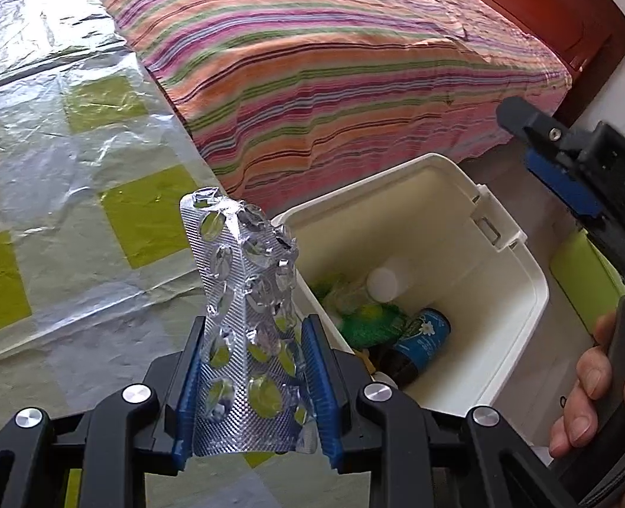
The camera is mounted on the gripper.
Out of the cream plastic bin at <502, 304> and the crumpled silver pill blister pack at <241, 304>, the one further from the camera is the cream plastic bin.
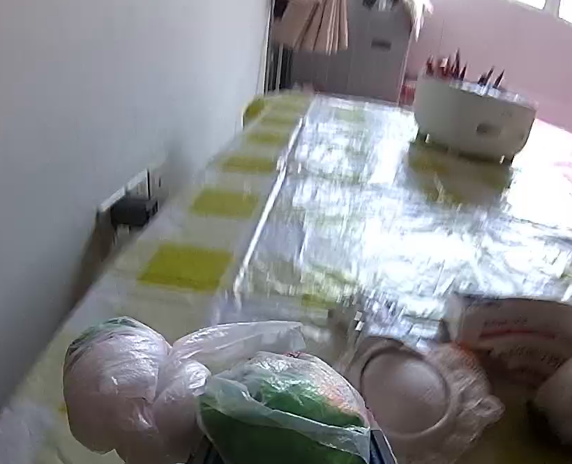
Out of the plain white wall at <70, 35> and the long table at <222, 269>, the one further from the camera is the plain white wall.
